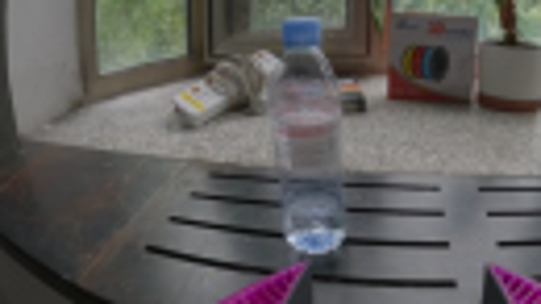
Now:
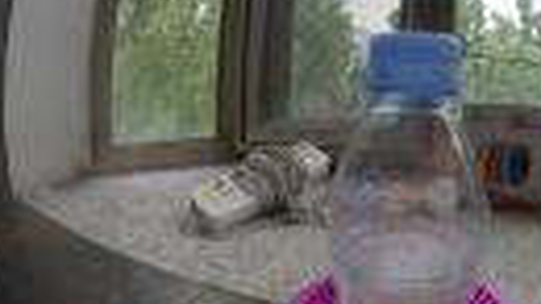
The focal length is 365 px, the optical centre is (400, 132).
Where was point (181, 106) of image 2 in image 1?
[150, 31]
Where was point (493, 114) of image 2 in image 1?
[415, 21]
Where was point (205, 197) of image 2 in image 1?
[185, 100]
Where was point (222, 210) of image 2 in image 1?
[199, 109]
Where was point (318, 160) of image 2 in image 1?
[274, 64]
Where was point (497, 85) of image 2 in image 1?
out of view
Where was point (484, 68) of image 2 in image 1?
out of view
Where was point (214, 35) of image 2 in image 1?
out of view
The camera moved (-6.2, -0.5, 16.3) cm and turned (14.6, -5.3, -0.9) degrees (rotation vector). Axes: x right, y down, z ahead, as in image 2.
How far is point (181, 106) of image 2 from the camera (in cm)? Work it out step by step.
Match in image 1: (150, 31)
Lens distortion: too large to triangulate
Depth ≈ 94.5 cm
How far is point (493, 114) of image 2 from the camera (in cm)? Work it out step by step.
Match in image 1: (415, 21)
Lens distortion: small
Without the rotation = (415, 21) rotated by (-14.6, 5.3, 0.9) degrees = (449, 117)
Parallax in x = 449 - 493 = -44 px
Pixels from centre = 449 - 400 = 49 px
Depth = (focal length * move right - pixels from centre * move ahead) / parallax = (365 * (-6.2) - 49 * 16.3) / (-44) = (-2263 - 798.7) / (-44) = -3061.7 / (-44) = 69.6 cm
